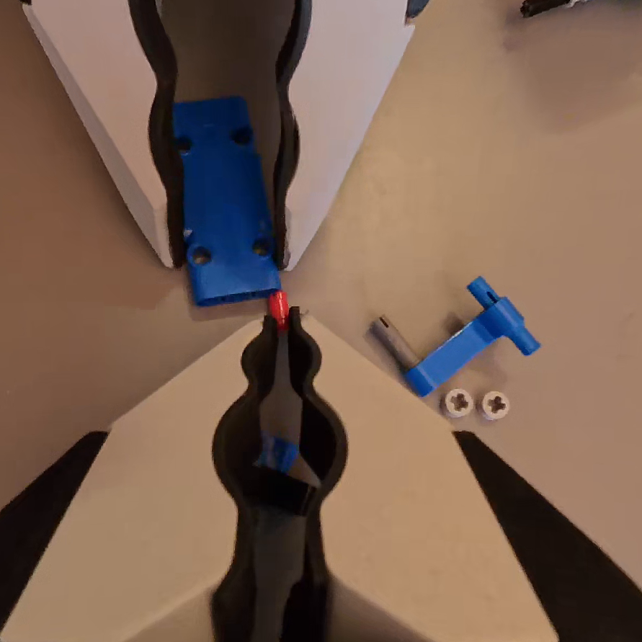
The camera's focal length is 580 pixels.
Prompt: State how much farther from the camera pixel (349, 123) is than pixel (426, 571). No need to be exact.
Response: ~6 centimeters

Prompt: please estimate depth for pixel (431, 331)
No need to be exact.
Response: ~16 centimeters

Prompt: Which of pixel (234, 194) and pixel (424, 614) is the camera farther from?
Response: pixel (234, 194)

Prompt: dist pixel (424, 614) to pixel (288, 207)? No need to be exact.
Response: ~10 centimeters

